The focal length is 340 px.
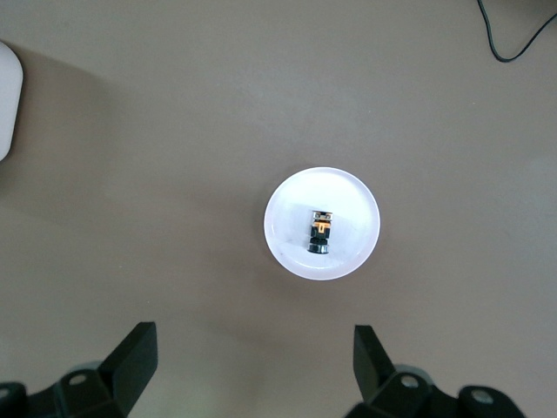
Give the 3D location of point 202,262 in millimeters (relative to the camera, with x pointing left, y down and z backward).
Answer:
(134, 89, -577)

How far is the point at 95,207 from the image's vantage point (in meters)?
0.567

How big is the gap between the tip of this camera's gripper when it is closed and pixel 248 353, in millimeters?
484

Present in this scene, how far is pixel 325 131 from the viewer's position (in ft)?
1.755

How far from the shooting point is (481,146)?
1.742 ft

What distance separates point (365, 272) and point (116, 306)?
443 millimetres

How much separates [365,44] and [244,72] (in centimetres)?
19.2

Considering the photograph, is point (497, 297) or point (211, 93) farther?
point (497, 297)

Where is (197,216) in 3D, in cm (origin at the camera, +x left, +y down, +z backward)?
(13.8, 1.0, -56.4)

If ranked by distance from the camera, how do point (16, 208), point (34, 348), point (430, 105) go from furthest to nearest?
1. point (34, 348)
2. point (16, 208)
3. point (430, 105)

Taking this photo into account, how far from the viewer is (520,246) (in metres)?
0.555

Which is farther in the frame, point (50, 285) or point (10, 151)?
point (50, 285)

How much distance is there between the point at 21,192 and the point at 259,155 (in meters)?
0.411

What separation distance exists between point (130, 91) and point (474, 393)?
0.580 meters

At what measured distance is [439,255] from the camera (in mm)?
562

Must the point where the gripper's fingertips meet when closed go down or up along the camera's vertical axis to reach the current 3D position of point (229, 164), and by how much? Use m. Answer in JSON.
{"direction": "up", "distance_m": 0.135}

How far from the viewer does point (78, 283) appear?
590 millimetres

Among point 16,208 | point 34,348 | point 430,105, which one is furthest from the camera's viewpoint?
point 34,348

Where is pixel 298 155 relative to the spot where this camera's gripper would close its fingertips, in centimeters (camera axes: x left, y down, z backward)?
(-4.0, -14.8, -37.9)

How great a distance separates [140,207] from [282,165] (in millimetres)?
249

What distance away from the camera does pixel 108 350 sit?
23.99 inches

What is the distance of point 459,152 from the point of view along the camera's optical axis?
53.4 cm

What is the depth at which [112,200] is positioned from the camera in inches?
22.20

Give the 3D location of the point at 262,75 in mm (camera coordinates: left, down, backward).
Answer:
(28, -211, -524)

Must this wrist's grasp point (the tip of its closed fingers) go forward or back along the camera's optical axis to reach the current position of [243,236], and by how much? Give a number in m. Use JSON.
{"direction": "forward", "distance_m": 0.404}

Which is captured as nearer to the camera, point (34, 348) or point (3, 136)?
point (3, 136)

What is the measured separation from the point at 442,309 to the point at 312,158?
1.124ft
